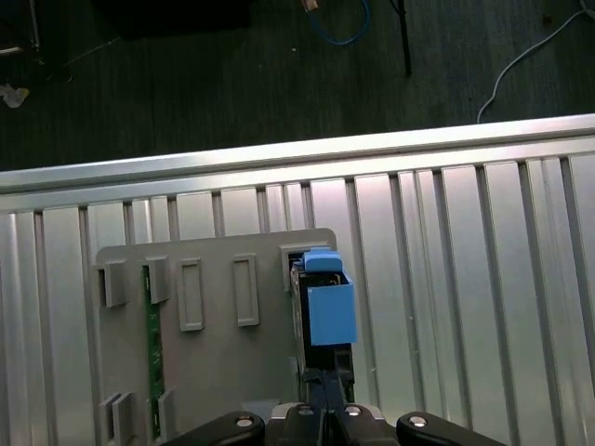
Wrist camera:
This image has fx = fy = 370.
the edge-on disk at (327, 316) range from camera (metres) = 0.164
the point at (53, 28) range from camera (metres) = 1.156
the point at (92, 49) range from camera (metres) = 1.159
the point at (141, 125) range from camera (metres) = 1.148
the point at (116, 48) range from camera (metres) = 1.160
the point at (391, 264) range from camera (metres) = 0.325
